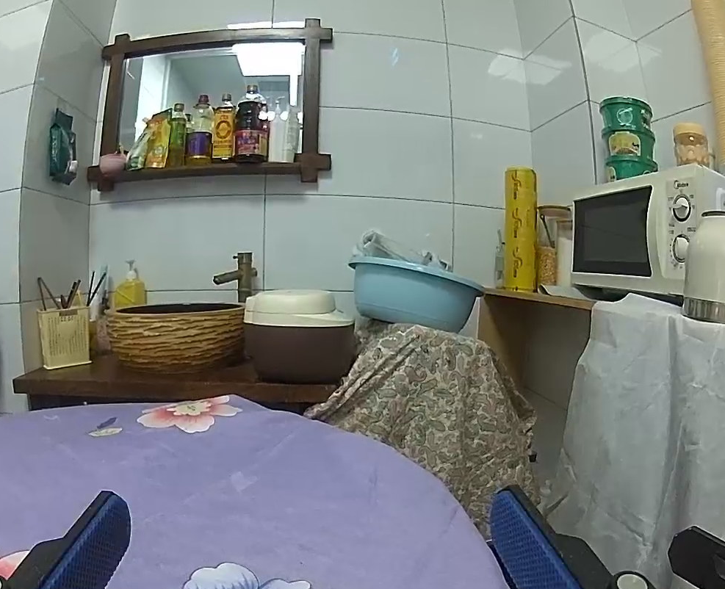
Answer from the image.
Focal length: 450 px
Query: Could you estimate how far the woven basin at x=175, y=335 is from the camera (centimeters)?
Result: Estimated at 92.0 cm.
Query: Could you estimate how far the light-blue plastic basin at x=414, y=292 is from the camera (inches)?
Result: 40.1 in or so.
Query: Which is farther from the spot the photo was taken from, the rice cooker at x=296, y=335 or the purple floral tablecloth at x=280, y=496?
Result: The rice cooker, I'd say.
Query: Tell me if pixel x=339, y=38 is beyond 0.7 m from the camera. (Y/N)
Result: Y
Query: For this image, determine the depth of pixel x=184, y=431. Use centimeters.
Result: Estimated at 54.7 cm.
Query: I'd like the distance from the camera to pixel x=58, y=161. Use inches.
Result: Pixel x=58, y=161 sits about 39.1 in away.
